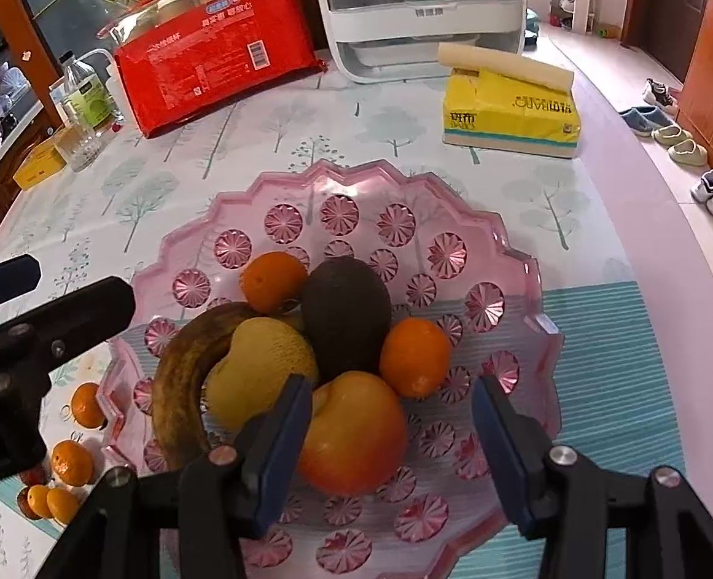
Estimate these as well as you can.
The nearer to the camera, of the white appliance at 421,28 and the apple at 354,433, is the apple.
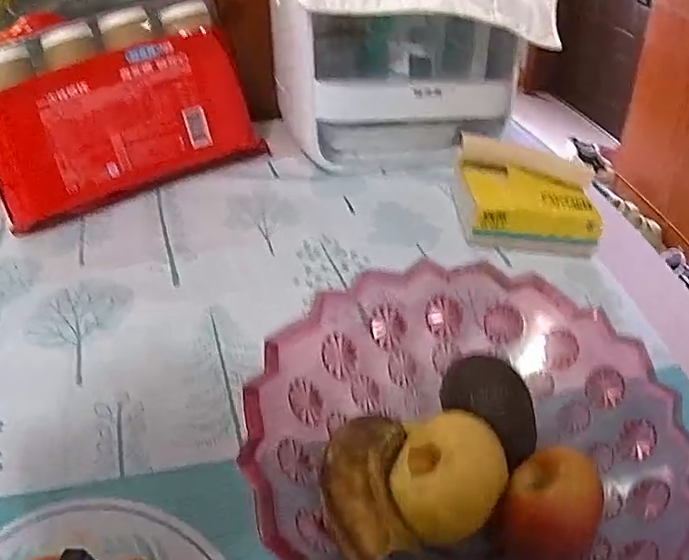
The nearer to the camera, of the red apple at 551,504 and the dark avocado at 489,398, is the red apple.
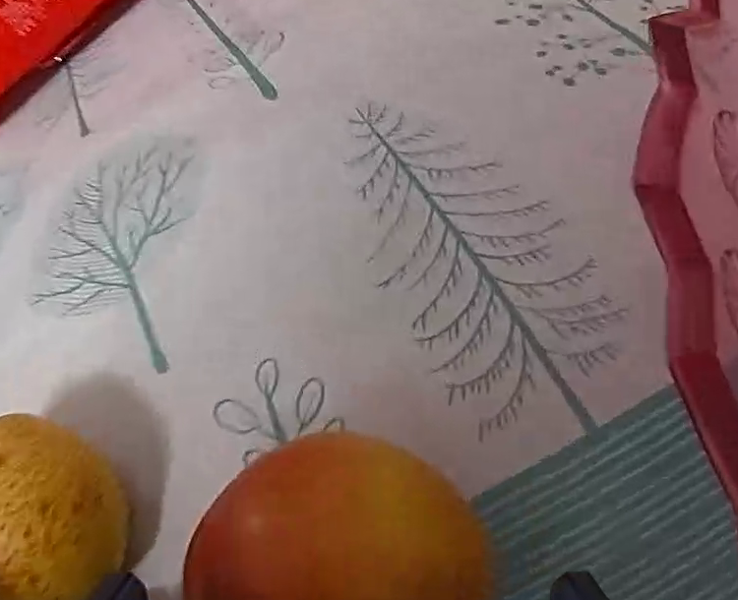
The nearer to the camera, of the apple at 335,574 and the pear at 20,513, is the apple.
